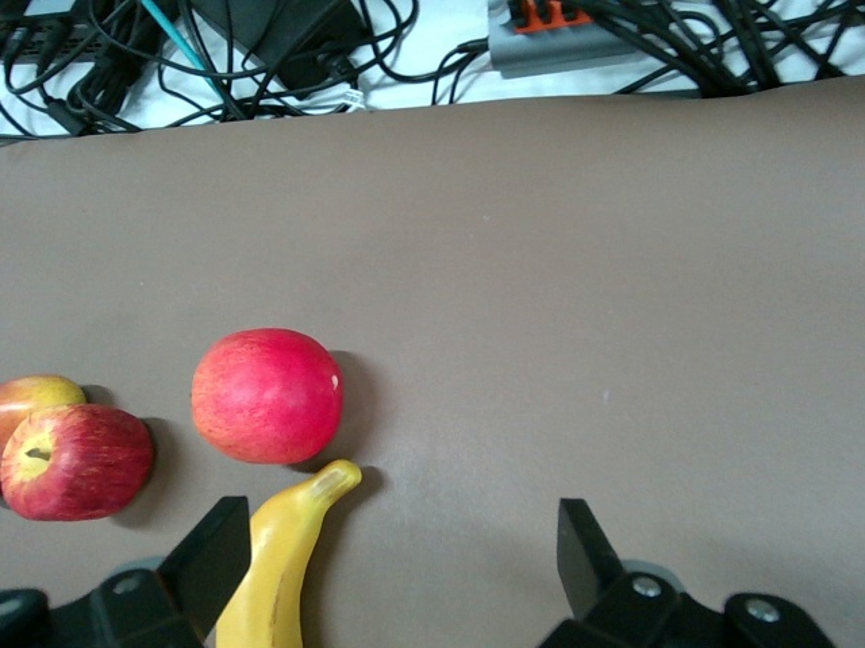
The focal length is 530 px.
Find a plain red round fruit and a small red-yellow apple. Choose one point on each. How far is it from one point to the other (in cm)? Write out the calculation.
Plain red round fruit: pixel (265, 384), depth ≈ 25.2 cm
Small red-yellow apple: pixel (76, 462), depth ≈ 28.5 cm
Gap in the image plane ≈ 12.5 cm
Depth gap = 28.5 − 25.2 = 3.3 cm
Straight-line distance = √(gap in the image plane² + depth gap²) = √(12.5² + 3.3²) = 12.9 cm
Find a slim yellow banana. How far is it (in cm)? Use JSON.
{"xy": [260, 617], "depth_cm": 24.8}
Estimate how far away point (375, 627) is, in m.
0.262
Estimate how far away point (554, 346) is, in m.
0.278
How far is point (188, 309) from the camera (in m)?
0.374
